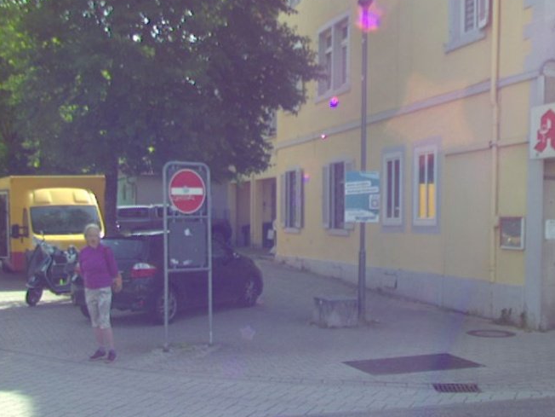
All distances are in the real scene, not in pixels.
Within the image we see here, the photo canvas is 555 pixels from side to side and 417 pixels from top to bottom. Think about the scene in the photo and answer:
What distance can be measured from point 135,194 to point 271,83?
20.7m

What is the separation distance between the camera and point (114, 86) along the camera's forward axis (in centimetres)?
1800

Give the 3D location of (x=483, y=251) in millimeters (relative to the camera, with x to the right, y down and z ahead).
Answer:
(3628, 754, 15028)

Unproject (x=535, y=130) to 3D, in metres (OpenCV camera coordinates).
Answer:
(3.95, -1.14, 13.15)

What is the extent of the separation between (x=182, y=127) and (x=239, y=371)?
6762 mm

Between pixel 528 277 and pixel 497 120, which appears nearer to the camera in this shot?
pixel 528 277

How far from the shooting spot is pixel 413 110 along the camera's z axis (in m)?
17.6

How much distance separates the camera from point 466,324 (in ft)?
48.6

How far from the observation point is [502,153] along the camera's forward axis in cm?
1449

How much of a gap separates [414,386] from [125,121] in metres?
8.71

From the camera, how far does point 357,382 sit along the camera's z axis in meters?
10.1

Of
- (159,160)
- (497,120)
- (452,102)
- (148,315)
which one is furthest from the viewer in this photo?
(159,160)

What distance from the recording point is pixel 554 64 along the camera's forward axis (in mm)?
13544

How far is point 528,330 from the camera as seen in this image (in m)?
13.7

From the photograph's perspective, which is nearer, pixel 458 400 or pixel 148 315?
pixel 458 400

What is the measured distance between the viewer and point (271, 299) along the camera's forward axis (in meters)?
19.0

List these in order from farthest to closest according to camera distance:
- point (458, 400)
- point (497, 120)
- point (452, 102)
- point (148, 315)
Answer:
point (452, 102) → point (497, 120) → point (148, 315) → point (458, 400)

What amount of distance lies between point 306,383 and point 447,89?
26.7 feet

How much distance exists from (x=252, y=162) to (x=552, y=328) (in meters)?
8.53

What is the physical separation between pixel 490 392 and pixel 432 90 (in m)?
8.52

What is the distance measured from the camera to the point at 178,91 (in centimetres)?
1718

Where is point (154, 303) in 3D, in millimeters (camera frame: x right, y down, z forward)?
(-1994, 1494, 13700)

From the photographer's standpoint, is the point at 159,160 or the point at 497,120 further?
the point at 159,160
